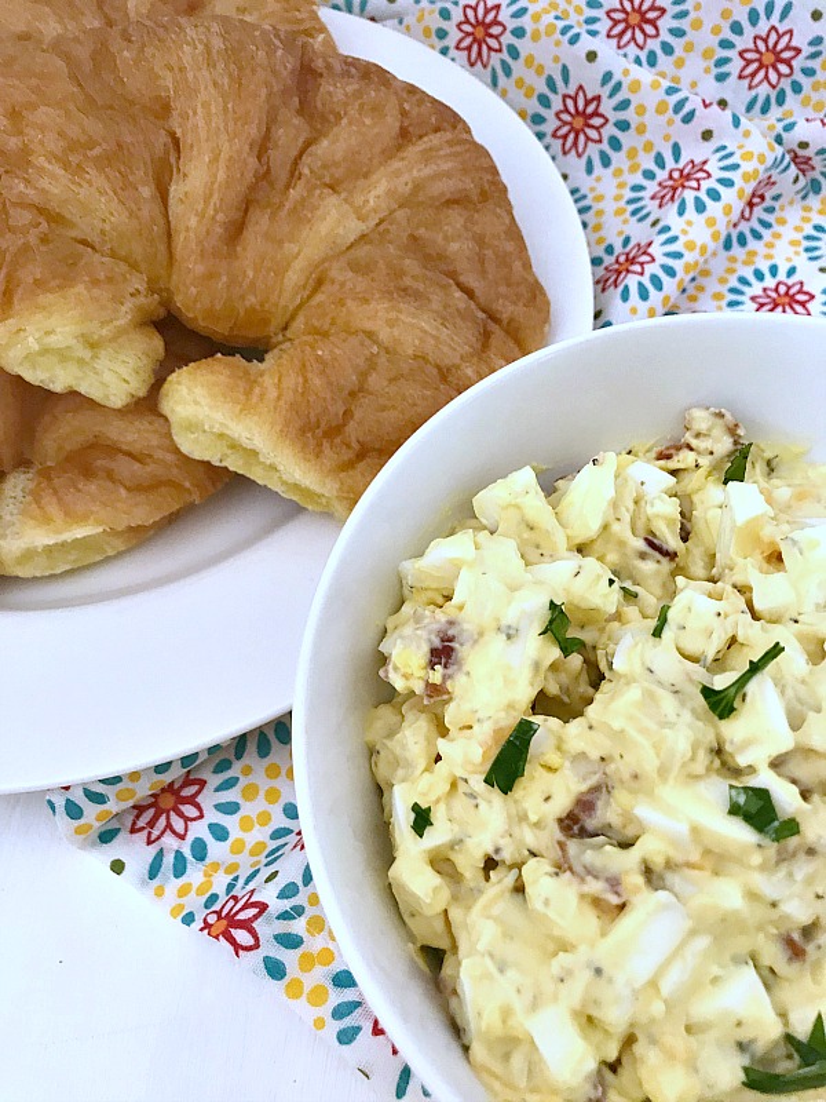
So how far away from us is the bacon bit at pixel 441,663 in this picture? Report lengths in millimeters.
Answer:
304
